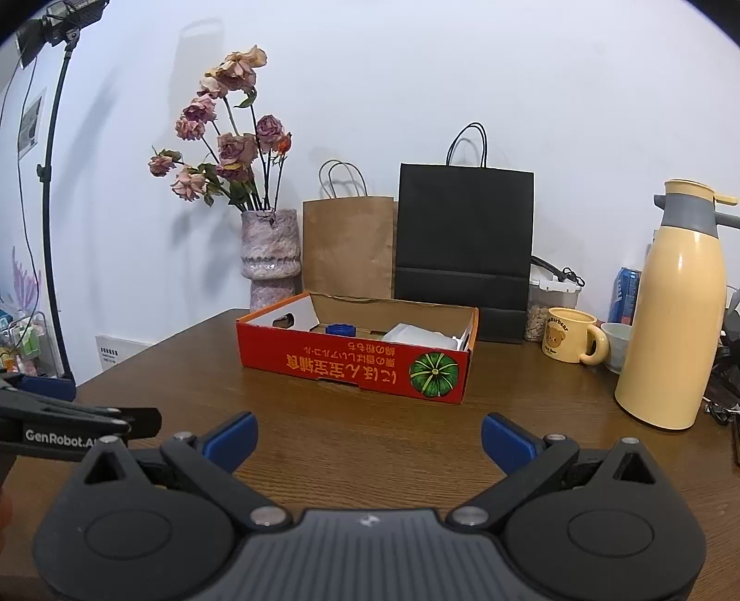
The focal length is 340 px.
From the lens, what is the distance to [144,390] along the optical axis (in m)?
0.408

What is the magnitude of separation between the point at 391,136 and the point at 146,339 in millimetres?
996

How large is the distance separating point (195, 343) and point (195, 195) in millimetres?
312

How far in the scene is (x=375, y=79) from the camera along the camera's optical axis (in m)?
0.628

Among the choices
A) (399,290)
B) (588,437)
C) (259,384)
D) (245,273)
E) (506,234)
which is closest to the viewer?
(588,437)

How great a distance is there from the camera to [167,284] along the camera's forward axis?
918 mm

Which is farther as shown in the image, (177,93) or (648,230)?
(177,93)

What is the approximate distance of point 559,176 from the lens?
61.1cm

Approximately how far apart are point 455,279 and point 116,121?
4.125ft

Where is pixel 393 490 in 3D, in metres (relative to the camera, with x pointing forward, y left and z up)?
(0.269, -0.019, -0.131)

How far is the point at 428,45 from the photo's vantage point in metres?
0.573

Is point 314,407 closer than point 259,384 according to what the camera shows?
Yes

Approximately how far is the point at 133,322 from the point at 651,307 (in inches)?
53.67

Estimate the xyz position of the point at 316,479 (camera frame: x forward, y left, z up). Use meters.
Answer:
(0.279, 0.047, -0.126)

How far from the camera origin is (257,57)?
16.02 inches

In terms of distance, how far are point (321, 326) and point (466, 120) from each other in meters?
0.547

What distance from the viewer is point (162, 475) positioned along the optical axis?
0.239 ft

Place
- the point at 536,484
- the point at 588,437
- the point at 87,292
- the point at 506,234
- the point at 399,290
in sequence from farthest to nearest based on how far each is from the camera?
1. the point at 87,292
2. the point at 399,290
3. the point at 506,234
4. the point at 588,437
5. the point at 536,484

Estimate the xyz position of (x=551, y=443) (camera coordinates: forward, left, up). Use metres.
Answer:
(0.085, -0.052, -0.031)

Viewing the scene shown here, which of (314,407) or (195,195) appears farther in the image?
(195,195)

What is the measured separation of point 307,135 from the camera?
70.2 cm

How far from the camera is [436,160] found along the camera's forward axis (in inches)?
26.14

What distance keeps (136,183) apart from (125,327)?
51.2cm
